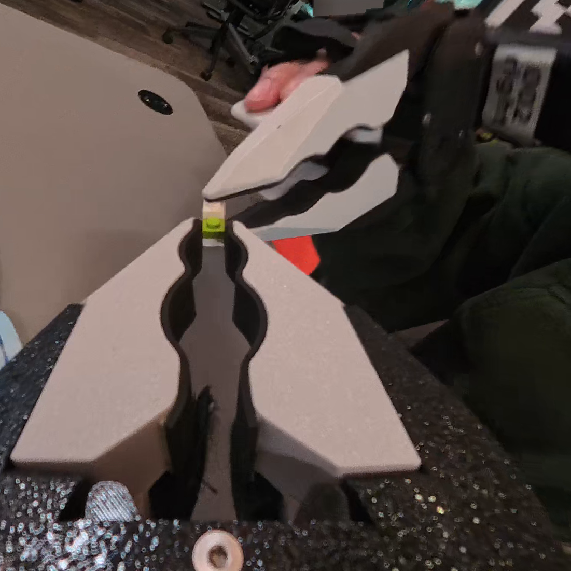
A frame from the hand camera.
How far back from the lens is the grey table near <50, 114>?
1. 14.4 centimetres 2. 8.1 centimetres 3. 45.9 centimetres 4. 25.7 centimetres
4
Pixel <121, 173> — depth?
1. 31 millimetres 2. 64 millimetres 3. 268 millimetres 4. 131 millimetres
3
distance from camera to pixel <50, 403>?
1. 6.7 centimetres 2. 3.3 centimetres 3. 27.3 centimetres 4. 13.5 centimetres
1
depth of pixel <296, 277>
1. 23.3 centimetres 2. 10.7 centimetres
2
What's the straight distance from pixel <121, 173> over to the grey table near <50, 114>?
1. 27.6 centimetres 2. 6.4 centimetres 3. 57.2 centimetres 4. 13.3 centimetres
2
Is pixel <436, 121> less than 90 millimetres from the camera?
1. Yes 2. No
2
